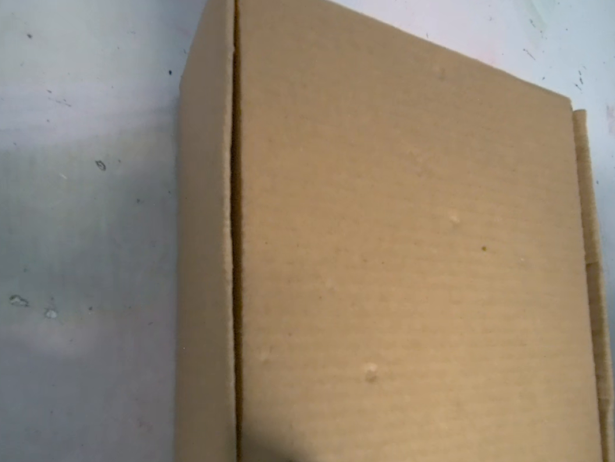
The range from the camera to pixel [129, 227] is 5.1 inches.
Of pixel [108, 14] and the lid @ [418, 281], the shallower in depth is the lid @ [418, 281].
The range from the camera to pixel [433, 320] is 4.7 inches.
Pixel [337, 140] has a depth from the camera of 4.6 inches.
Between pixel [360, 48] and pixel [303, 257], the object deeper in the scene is pixel [360, 48].
